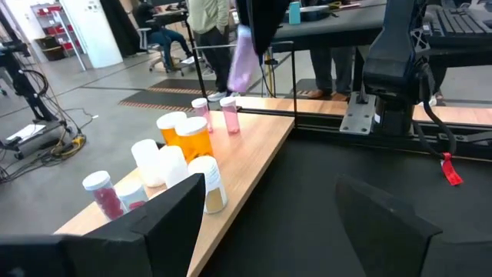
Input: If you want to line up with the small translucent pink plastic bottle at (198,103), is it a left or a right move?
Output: left
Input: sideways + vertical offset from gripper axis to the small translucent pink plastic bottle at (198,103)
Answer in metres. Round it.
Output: left 0.10m, down 0.03m
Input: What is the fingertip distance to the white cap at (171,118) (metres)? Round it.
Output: 0.30m
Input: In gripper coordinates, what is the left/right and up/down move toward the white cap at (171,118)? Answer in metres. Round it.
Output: left 0.13m, down 0.04m
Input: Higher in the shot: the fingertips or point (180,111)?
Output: point (180,111)
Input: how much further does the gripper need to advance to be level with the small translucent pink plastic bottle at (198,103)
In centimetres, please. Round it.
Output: 33cm
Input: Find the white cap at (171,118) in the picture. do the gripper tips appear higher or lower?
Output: lower
